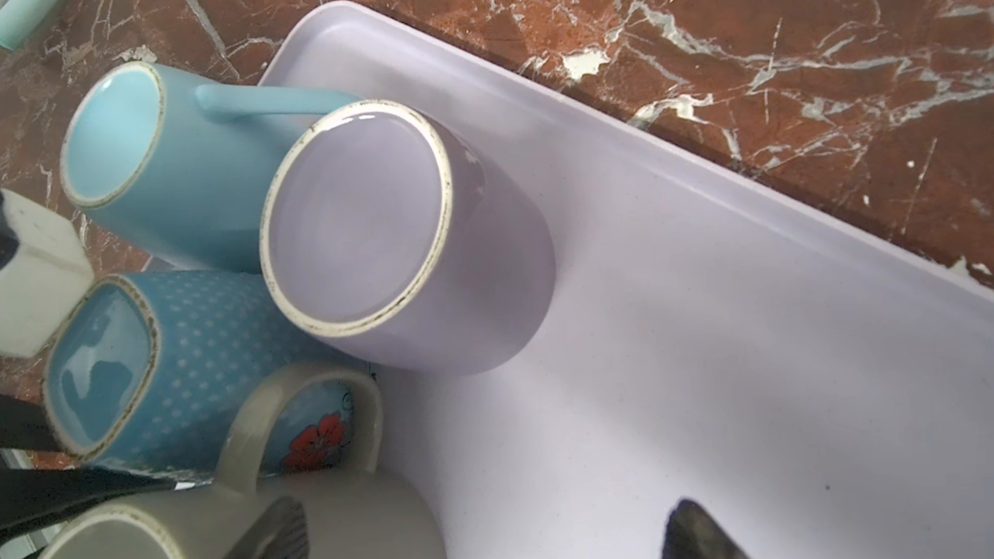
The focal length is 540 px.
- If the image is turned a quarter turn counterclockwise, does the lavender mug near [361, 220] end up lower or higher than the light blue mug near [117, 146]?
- Higher.
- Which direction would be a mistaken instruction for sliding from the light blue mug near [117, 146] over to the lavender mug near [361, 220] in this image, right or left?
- Left.
